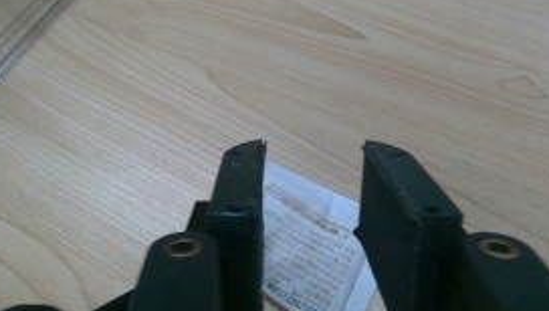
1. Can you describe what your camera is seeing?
Two black gripper jaws are open over a light wood-grain surface, with a small white packet covered in printed text lying between them.
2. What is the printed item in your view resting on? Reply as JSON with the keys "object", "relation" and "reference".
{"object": "white packet with printed text", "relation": "on", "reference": "light wood-grain surface"}
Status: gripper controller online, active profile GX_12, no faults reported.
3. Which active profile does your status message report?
The active profile is GX_12.
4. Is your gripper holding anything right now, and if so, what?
Nothing visibly gripped; the jaws are open
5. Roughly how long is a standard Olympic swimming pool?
An Olympic swimming pool is 50 metres long.
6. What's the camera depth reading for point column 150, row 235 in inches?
6.6 in.
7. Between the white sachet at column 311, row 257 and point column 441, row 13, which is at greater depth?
Point column 441, row 13.
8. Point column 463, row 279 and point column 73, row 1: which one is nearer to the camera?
Point column 463, row 279.
